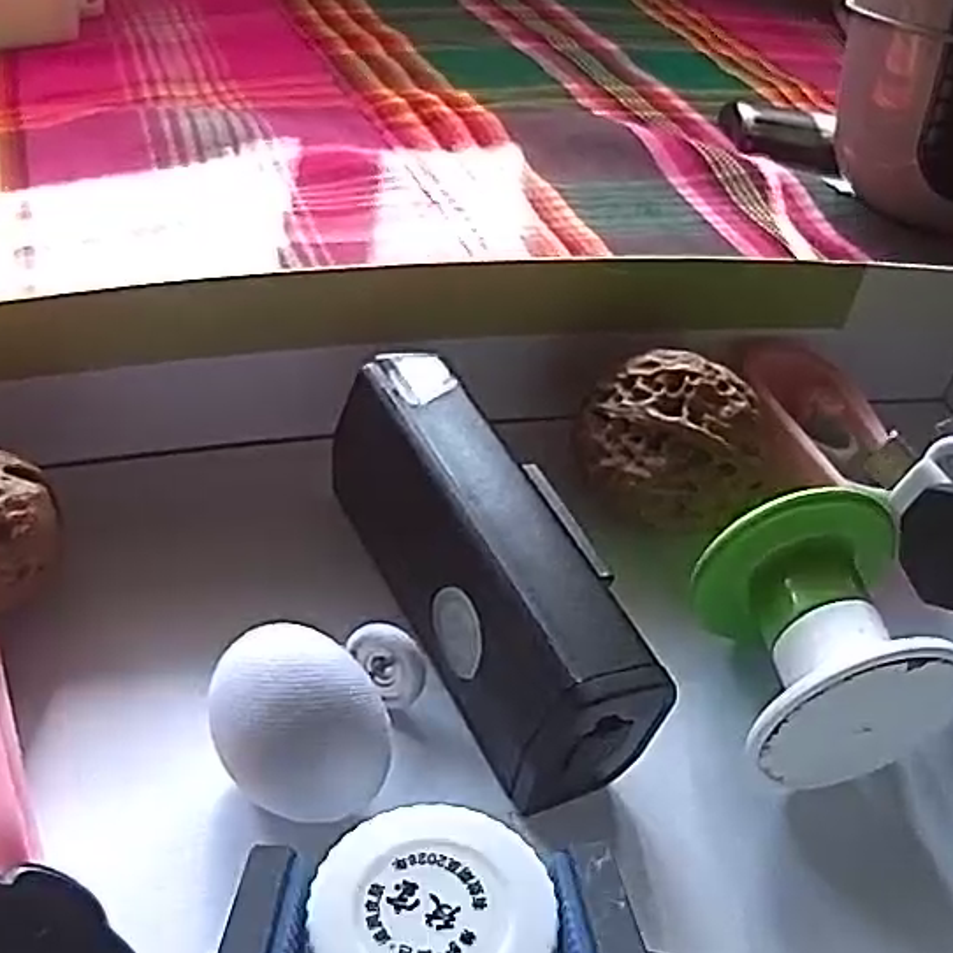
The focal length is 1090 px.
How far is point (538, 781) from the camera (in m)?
0.14
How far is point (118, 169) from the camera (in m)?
0.25
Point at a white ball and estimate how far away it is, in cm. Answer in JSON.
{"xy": [296, 711], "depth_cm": 12.7}
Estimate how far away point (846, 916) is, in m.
0.14
